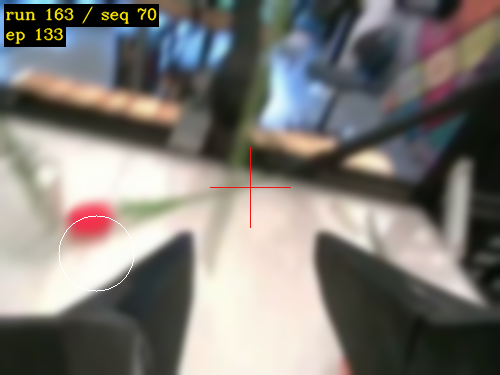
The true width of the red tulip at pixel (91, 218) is 4.6 cm.
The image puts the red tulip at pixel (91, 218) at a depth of 35.6 cm.
